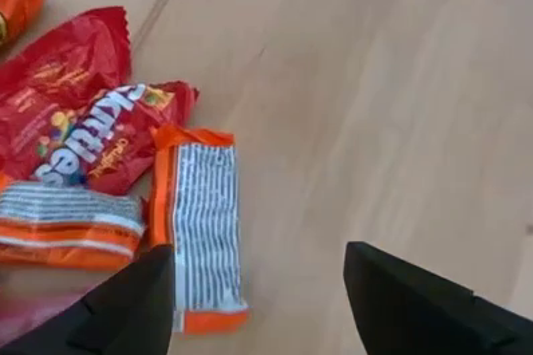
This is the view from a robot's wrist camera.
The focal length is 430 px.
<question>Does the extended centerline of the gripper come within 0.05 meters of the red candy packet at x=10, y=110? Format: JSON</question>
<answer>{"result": false}</answer>
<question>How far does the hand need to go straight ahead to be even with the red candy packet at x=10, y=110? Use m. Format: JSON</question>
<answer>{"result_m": 0.069}</answer>
